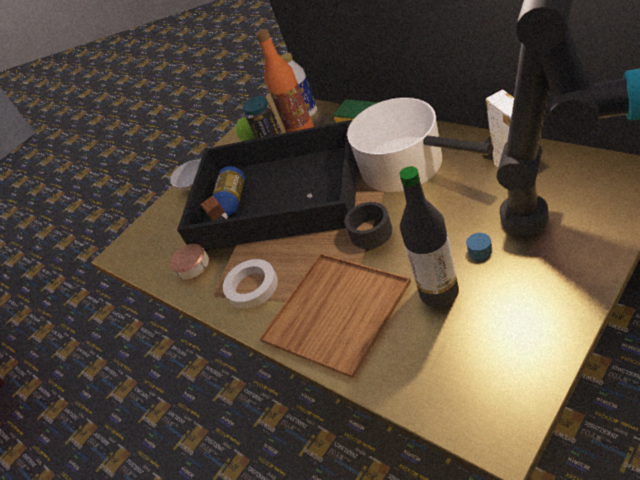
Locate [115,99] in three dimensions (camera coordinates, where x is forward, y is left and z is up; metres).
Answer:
(3.564, 1.190, 0.817)

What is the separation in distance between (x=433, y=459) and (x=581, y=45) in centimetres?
104.5

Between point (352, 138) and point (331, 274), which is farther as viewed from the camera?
point (352, 138)

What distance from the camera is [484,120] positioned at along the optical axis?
1615 millimetres

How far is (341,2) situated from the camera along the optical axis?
1.619 m

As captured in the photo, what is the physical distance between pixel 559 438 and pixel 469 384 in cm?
65.4

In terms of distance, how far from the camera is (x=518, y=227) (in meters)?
1.179

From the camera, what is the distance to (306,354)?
1.149 metres

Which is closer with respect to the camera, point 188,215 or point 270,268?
point 270,268

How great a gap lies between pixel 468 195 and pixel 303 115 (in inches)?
20.29

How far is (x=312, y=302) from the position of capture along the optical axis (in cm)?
123.3

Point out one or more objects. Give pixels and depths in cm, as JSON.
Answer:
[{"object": "cube", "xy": [212, 208], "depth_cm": 140.6}]

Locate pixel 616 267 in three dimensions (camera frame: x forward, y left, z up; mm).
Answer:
(1084, -525, -49)

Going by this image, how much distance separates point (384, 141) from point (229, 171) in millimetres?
391

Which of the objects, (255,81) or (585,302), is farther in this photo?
(255,81)

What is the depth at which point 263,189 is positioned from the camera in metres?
1.536

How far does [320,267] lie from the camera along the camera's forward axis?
1.293 m

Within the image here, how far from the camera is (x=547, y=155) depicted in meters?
1.328
